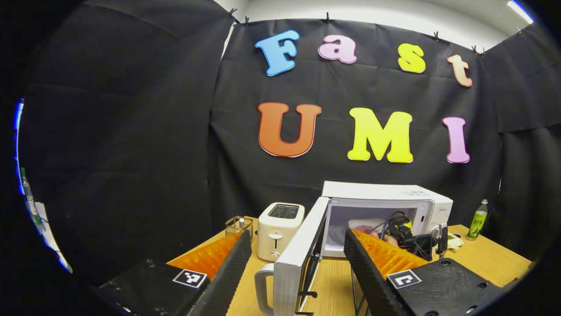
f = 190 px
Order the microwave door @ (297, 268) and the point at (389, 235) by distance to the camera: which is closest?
The microwave door @ (297, 268).
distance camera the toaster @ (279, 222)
46.7 cm.
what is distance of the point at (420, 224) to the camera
39.6 cm.
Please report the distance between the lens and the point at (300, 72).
88.8 cm.
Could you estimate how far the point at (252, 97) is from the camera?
92.2 cm.
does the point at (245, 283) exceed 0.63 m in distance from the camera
No.
